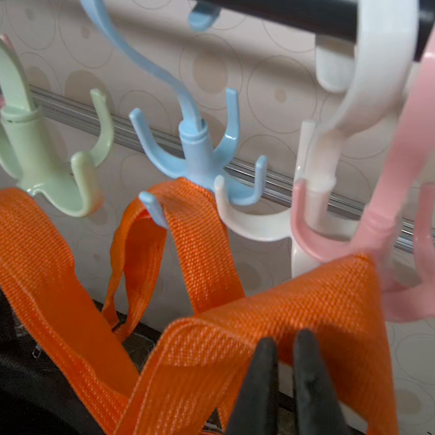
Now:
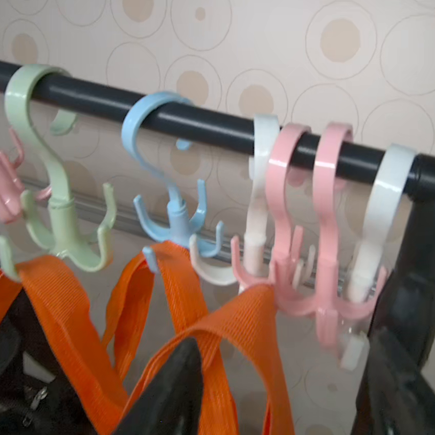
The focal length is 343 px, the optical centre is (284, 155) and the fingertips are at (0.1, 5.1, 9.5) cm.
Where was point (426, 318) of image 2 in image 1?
out of view
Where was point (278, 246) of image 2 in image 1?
[379, 208]
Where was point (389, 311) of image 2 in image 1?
out of view
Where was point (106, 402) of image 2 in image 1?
[102, 387]
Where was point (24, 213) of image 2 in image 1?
out of view
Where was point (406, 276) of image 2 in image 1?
out of view
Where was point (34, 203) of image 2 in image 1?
out of view
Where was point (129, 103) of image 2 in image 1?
out of view
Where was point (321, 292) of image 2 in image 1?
out of view
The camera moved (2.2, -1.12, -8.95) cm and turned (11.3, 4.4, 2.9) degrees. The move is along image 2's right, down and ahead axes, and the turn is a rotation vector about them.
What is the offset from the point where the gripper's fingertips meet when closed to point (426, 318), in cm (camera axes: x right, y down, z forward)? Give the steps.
Same point in image 1: out of view, so can't triangulate
Depth: about 17.2 cm
Right of the camera: about 7.1 cm
Down from the camera: about 7.6 cm
Offset = (right, down, depth) - fingertips = (7.1, 7.6, 17.2) - (0.1, 5.1, 9.5) = (7.0, 2.5, 7.7) cm
Between the fingers? no
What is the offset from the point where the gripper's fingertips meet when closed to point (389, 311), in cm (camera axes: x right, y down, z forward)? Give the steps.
Same point in image 1: out of view, so can't triangulate
Depth: about 17.6 cm
Right of the camera: about 5.3 cm
Down from the camera: about 7.5 cm
Offset = (right, down, depth) - fingertips = (5.3, 7.5, 17.6) - (0.1, 5.1, 9.5) = (5.2, 2.4, 8.1) cm
Between the fingers? no
